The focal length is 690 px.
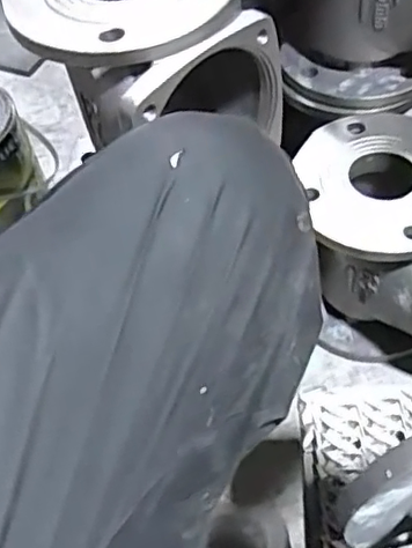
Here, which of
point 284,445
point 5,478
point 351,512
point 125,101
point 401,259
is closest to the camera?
point 5,478

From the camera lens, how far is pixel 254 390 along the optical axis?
1.175 feet

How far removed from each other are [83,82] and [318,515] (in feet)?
1.171

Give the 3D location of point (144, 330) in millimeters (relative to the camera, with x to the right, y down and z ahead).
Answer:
(-28, 25, 315)

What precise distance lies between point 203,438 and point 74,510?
75 mm

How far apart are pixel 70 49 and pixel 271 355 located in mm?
266

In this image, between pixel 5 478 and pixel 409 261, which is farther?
pixel 409 261

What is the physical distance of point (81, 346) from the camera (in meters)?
0.309

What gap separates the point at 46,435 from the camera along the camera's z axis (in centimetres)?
30.5

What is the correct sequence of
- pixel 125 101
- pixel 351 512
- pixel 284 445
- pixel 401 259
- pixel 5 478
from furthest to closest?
pixel 284 445 → pixel 401 259 → pixel 125 101 → pixel 351 512 → pixel 5 478

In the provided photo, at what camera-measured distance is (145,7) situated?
49.3 centimetres

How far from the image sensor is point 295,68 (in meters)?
0.716

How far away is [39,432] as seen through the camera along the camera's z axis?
305 mm

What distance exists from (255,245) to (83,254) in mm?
81

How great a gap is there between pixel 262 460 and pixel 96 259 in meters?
0.435

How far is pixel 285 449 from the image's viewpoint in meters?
0.694

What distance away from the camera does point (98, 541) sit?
0.326 meters

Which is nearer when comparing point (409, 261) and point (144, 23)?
point (144, 23)

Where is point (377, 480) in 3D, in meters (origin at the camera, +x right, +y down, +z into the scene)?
(0.080, 0.096, 0.319)

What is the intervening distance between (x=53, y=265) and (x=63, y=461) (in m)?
0.088

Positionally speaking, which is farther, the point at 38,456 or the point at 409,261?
the point at 409,261

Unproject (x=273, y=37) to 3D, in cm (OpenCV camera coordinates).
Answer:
(5.2, -18.1, 52.2)

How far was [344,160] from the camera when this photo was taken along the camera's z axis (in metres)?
0.643
